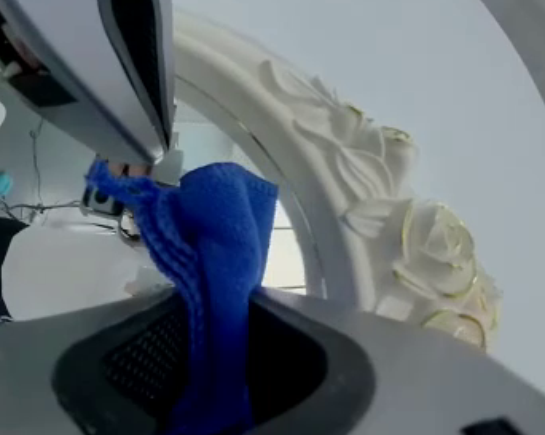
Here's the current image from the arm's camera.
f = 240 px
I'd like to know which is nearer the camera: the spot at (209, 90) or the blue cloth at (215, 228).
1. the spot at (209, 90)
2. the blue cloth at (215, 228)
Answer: 2
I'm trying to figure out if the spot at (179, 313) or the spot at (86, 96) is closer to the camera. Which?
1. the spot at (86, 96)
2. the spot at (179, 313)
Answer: 1
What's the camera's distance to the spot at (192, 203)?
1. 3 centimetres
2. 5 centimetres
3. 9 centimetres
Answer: 3
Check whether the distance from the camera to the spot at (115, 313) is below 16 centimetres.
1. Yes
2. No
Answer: 1
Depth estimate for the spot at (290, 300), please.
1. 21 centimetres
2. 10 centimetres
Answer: 2
